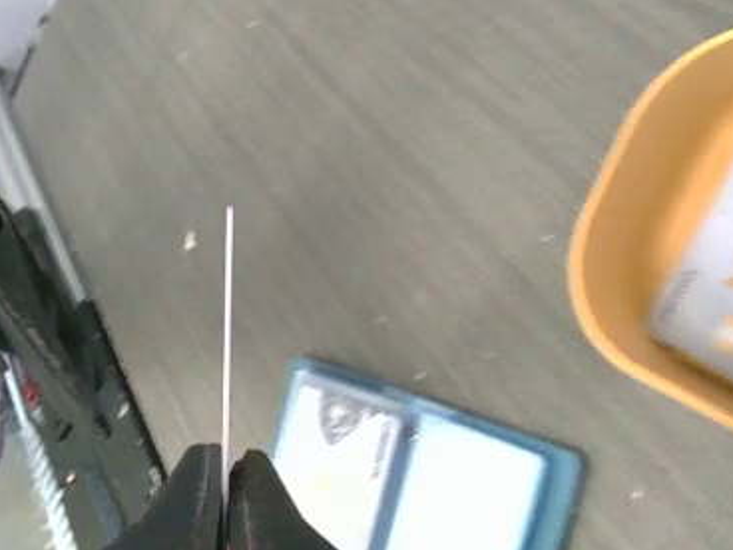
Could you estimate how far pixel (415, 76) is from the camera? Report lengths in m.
Approximately 0.399 m.

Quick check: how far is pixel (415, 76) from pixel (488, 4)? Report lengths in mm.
About 43 mm apart.

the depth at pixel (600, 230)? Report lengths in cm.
Approximately 27.7 cm.

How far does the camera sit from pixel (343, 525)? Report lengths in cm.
It's about 36.4 cm away.

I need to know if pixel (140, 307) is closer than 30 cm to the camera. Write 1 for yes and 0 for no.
0

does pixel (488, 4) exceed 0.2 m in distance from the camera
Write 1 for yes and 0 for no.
1

